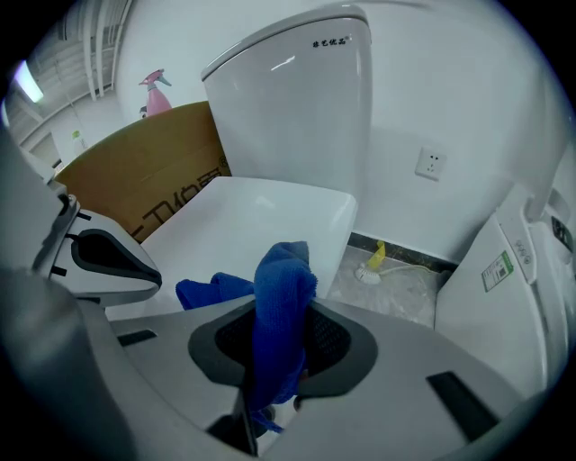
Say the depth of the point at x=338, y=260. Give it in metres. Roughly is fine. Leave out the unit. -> 0.14
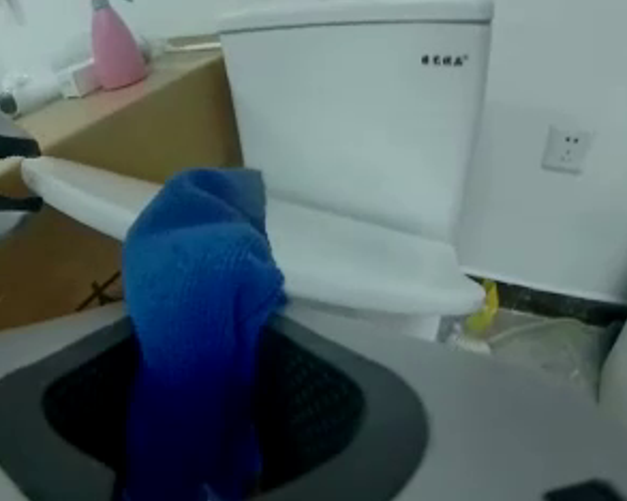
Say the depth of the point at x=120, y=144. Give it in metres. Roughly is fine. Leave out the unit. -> 0.34
